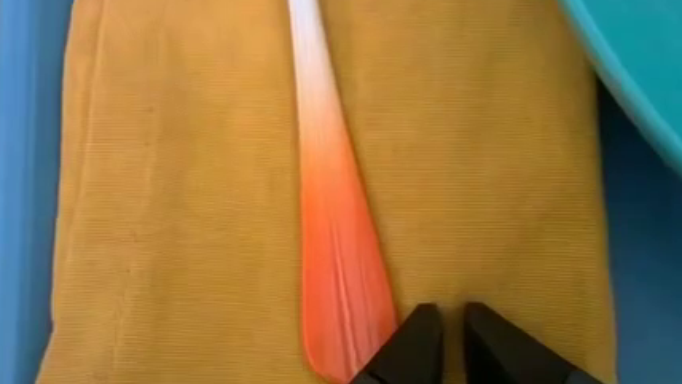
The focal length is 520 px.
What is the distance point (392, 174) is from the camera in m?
0.106

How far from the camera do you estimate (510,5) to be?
109 millimetres

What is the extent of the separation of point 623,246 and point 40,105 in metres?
0.126

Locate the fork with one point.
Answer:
[333, 241]

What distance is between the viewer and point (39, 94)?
4.72 inches

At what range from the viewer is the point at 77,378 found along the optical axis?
0.342 feet

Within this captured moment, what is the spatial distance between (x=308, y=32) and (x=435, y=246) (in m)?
0.054

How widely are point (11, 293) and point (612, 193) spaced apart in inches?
4.85

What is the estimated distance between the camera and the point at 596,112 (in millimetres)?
102

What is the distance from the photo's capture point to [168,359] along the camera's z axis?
10.4 centimetres

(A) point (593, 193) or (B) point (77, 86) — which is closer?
(A) point (593, 193)

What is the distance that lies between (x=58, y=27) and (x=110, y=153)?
0.034 meters

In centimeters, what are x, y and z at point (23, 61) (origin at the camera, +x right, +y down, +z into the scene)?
(-6.8, -2.8, 12.1)

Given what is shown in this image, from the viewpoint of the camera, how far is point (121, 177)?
0.114 m

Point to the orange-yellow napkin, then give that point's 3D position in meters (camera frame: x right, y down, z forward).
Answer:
(185, 177), at (-0.032, -0.003, 0.113)

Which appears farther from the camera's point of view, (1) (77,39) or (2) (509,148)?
(1) (77,39)

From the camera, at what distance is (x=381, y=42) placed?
11.4cm

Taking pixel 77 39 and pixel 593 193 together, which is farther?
pixel 77 39

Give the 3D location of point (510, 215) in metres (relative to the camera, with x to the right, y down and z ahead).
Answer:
(0.033, 0.005, 0.099)
